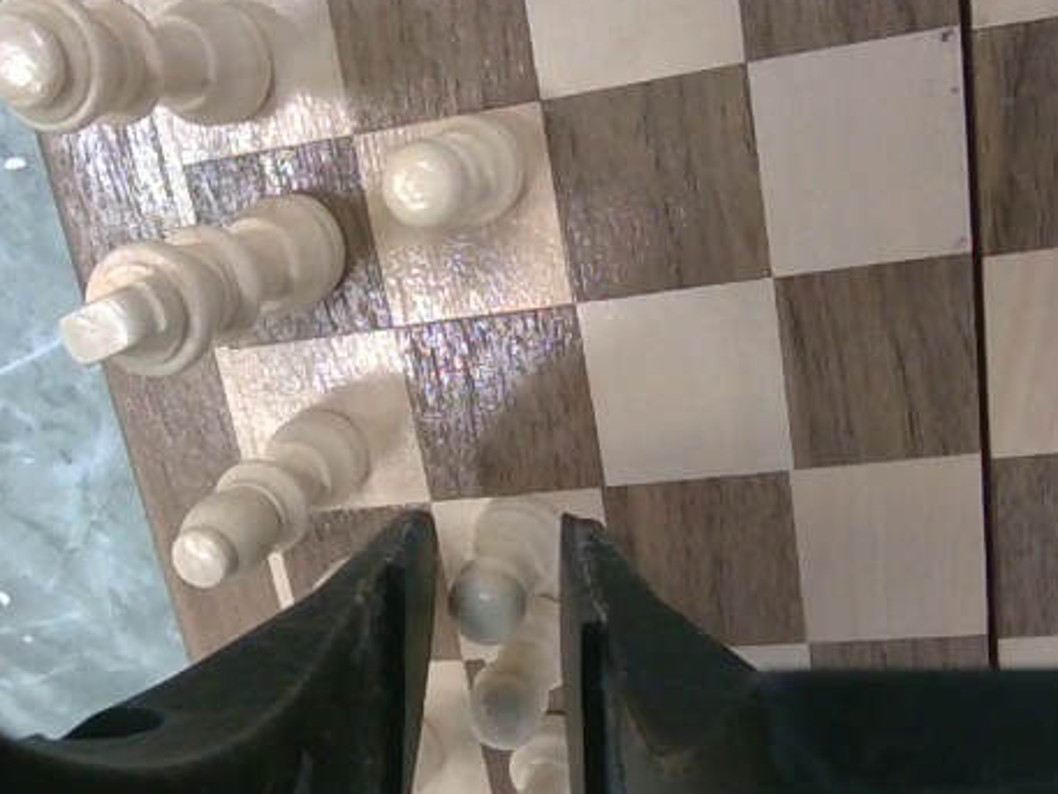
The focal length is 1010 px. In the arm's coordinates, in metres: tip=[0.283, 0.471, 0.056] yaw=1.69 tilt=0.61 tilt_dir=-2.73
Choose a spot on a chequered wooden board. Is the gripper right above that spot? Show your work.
Chequered wooden board: at (860, 75)
Spot straight below the gripper: (522, 488)
Offset right in the picture ≈ 0.048 m
Offset up in the picture ≈ 0.065 m
Picture right, in the arm's axes = (cos(yaw), sin(yaw)) = (cos(1.69), sin(1.69)) = (-0.119, 0.993)
Picture up, in the arm's axes = (-sin(yaw), cos(yaw)) = (-0.993, -0.119)
Move = offset right · picture right + offset up · picture up = 0.048 · (-0.119, 0.993) + 0.065 · (-0.993, -0.119) = (-0.070, 0.040) m
Target = tip + move = (0.283, 0.471) + (-0.070, 0.040) = (0.213, 0.511) m
Length of the move = √((-0.070)² + 0.040²) = 0.081 m
Lined up (within 0.02 m)? 0.081 ≥ 0.02, so no
